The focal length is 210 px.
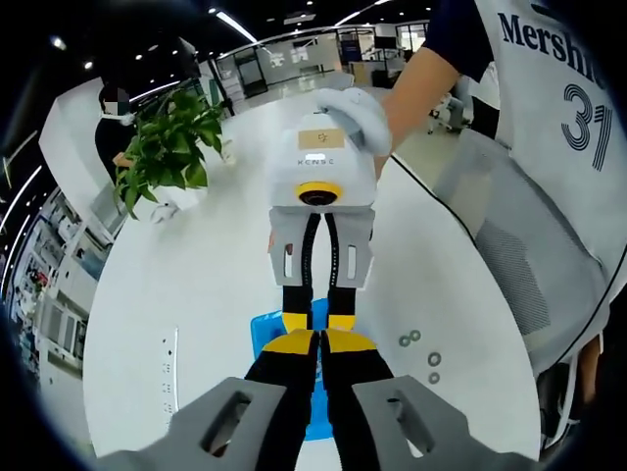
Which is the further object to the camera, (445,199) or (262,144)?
(262,144)

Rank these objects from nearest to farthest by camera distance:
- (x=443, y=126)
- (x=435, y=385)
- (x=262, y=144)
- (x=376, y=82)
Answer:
(x=435, y=385) → (x=262, y=144) → (x=443, y=126) → (x=376, y=82)

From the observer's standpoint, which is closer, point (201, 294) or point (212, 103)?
point (201, 294)

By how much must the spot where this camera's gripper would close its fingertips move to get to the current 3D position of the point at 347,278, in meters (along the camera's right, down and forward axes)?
(0.020, -0.027, 0.042)

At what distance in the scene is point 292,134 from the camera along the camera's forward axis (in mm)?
105

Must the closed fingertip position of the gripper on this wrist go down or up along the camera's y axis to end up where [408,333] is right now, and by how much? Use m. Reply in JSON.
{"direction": "down", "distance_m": 0.072}

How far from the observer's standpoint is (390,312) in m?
0.265

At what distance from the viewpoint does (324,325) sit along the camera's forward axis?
27.2cm

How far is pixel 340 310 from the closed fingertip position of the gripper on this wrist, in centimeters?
4.0

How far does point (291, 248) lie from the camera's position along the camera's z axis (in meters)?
0.167

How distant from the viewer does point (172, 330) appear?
0.304 metres

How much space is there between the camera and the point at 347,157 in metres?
0.102

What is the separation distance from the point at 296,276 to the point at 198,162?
0.465 metres

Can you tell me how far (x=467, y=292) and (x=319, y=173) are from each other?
296mm

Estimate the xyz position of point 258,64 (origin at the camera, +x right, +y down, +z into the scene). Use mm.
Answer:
(-1775, -5223, 4447)

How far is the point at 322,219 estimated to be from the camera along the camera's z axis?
0.406m

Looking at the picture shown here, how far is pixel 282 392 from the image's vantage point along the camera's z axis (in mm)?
52

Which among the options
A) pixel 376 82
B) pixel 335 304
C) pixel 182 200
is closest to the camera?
pixel 335 304

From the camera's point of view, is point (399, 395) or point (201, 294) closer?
point (399, 395)

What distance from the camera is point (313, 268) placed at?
1.120ft

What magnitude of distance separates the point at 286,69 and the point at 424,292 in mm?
6894

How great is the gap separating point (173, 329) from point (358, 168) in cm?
42.4

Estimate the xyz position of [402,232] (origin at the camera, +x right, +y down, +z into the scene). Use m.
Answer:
(0.153, -0.009, 0.349)

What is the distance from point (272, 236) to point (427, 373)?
253 mm

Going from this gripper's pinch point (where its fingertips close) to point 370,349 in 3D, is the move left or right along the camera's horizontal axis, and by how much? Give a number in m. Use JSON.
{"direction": "right", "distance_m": 0.021}

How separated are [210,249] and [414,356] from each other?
1.451 ft

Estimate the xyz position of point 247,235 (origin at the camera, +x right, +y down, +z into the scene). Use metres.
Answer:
(-0.148, -0.002, 0.424)
